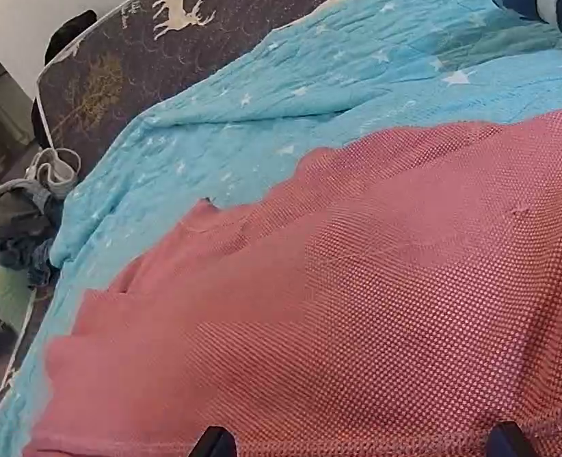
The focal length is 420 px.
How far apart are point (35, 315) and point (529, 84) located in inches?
51.27

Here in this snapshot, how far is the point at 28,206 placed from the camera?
112.7cm

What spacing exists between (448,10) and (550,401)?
0.566m

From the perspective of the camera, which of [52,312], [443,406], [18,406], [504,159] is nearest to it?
[443,406]

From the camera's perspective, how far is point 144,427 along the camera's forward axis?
0.548 feet

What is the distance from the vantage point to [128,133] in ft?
3.398

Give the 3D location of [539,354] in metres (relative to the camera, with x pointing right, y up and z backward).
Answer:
(0.066, -0.030, -0.090)

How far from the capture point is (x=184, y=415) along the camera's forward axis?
0.156 metres

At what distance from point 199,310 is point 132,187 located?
75.7 centimetres

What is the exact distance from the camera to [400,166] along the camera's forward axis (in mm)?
199

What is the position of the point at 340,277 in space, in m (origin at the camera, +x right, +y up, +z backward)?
(0.022, -0.018, -0.158)

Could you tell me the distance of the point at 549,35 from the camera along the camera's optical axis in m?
0.413

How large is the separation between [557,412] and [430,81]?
0.294 m

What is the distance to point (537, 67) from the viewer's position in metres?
0.242

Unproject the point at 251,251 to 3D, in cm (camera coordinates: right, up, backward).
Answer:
(-1.5, -1.1, -21.6)

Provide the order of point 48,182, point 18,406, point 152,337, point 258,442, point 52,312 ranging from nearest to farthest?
1. point 258,442
2. point 152,337
3. point 18,406
4. point 52,312
5. point 48,182

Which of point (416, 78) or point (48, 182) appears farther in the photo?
point (48, 182)

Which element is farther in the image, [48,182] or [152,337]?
[48,182]

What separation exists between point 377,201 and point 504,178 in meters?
0.055

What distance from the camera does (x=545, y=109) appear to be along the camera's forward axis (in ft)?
0.637

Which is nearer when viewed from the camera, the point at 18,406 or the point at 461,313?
the point at 461,313

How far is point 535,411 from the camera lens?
0.081 meters

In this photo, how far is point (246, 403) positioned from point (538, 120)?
16.9cm
